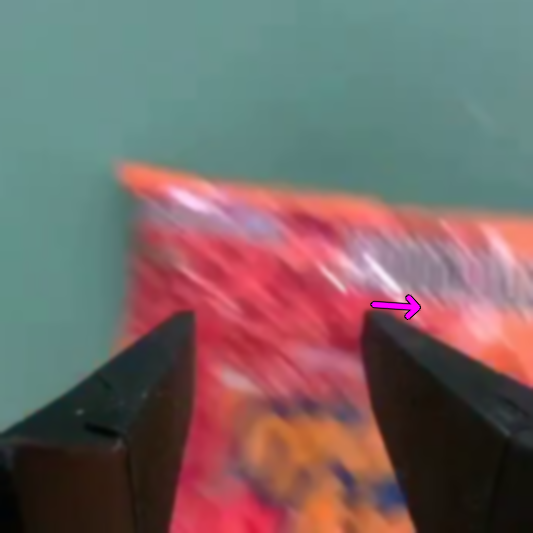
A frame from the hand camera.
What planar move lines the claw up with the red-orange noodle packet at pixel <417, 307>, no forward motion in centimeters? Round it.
3 cm to the right and 0 cm up
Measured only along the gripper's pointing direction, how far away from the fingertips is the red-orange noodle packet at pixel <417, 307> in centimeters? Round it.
1 cm
